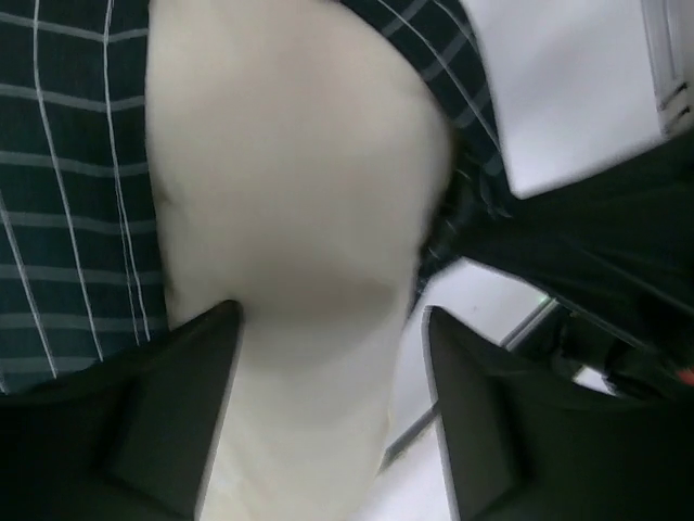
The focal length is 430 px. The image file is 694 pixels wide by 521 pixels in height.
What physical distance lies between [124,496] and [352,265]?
3.81 inches

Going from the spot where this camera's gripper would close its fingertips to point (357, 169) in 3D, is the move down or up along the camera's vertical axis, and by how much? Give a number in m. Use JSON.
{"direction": "up", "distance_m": 0.046}

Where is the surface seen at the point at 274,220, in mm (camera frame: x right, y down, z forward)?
(-25, -13, 143)

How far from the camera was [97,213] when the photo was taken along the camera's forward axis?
0.14 meters

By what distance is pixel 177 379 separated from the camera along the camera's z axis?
0.09m

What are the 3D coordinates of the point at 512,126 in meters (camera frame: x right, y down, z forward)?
(0.138, -0.113, 0.356)

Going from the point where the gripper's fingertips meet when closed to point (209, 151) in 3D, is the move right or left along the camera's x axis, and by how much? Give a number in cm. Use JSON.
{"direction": "left", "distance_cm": 3.8}

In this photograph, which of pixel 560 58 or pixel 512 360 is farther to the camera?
pixel 560 58

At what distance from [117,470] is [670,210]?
144mm

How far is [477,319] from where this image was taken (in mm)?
413

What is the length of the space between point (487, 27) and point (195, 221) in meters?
0.28

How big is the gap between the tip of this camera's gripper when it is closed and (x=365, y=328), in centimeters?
2.0

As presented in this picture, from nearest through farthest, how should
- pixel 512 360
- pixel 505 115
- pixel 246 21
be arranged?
pixel 512 360 → pixel 246 21 → pixel 505 115

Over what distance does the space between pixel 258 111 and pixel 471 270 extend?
29.9 cm

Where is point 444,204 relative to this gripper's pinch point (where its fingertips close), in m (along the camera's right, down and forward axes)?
(0.040, -0.037, 0.004)

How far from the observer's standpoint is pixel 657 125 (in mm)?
443

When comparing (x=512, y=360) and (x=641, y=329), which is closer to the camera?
(x=512, y=360)

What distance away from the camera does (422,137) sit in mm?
138

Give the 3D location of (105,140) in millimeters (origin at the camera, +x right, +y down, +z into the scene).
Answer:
(-75, -37, 130)

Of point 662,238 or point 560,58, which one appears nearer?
point 662,238

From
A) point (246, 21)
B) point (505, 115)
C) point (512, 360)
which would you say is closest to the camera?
point (512, 360)

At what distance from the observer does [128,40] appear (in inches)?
4.90

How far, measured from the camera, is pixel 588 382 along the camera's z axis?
51.9cm

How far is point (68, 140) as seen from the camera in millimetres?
128

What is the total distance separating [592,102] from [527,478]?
0.42 metres

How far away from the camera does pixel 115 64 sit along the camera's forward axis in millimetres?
125

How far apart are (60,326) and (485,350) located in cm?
13.8
